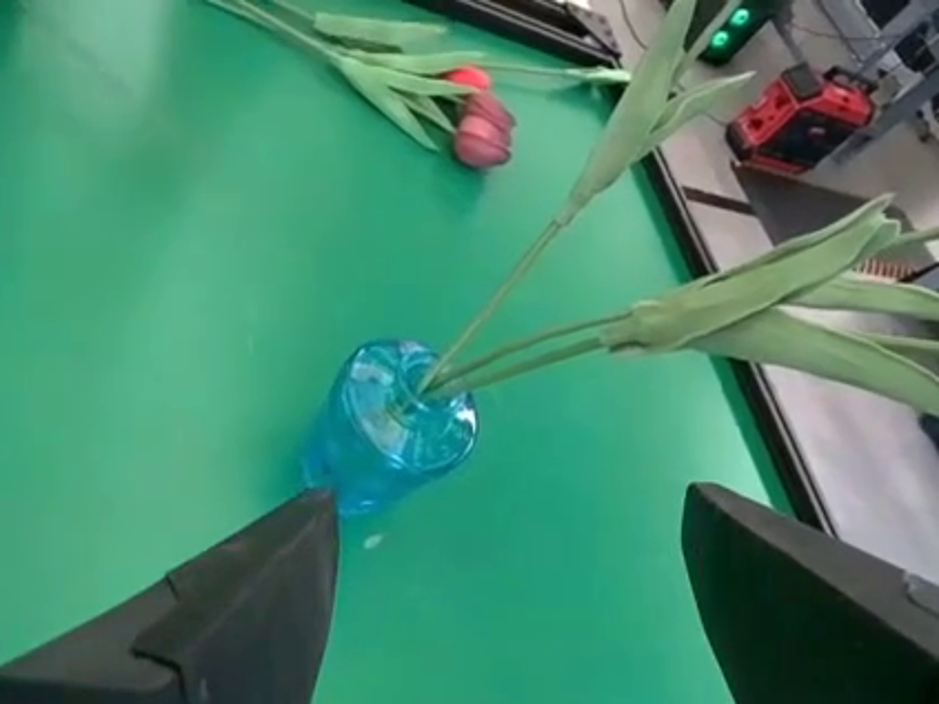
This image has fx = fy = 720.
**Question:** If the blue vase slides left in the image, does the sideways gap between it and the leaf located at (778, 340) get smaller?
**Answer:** No

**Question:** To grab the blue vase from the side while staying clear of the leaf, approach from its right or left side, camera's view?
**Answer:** Left

